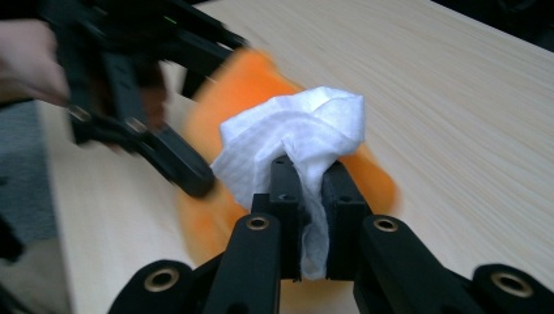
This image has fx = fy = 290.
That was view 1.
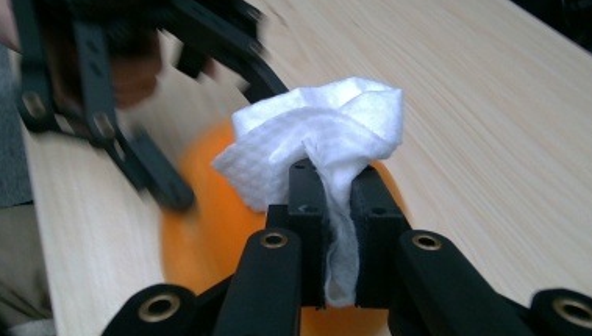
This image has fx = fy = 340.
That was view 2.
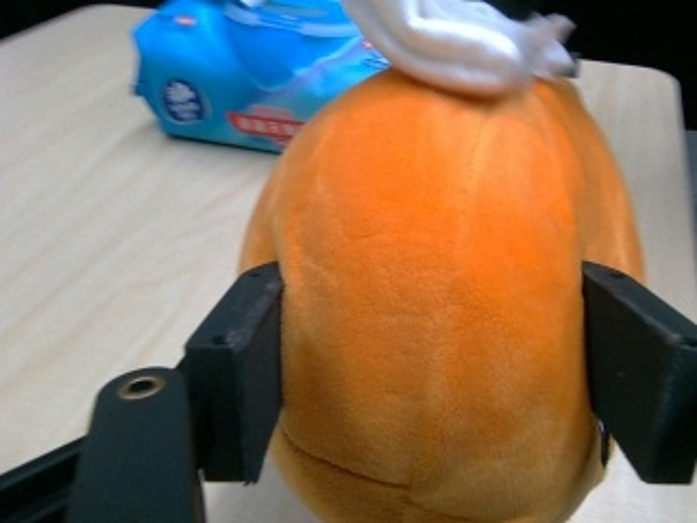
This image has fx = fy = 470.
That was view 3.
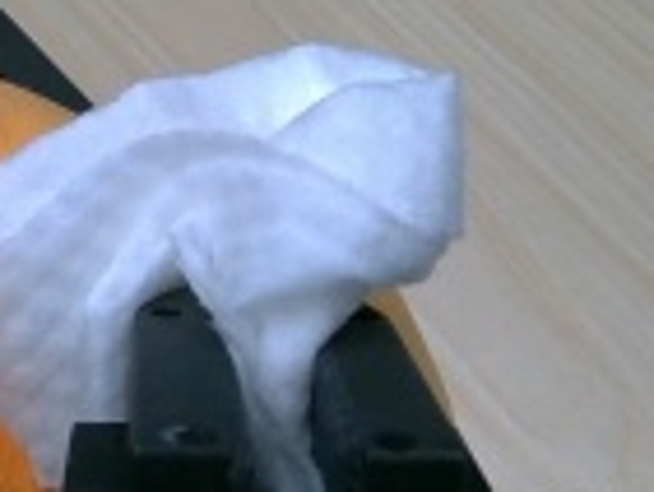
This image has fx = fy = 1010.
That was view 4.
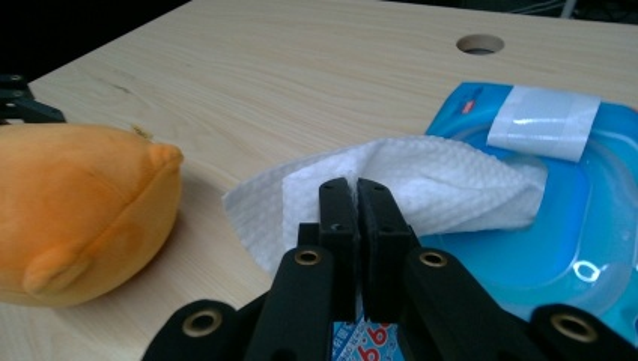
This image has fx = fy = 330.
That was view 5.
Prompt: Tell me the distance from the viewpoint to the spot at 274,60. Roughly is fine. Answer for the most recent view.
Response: 41cm.

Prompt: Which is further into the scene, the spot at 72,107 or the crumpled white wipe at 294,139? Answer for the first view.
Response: My answer is the spot at 72,107.

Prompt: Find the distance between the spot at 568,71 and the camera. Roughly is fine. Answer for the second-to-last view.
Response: Its depth is about 33cm.

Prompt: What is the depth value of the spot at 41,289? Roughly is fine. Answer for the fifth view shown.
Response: The spot at 41,289 sits about 17cm away.

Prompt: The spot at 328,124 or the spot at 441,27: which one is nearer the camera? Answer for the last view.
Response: I'd say the spot at 328,124.

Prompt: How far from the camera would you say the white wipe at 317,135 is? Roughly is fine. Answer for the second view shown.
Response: It's 9cm away.

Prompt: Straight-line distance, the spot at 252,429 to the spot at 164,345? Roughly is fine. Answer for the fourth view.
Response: Estimated: 1cm.

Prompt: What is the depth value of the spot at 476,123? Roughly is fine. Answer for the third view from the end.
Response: Maybe 8cm.

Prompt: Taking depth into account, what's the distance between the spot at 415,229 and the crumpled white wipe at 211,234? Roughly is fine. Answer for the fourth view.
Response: It's about 2cm.

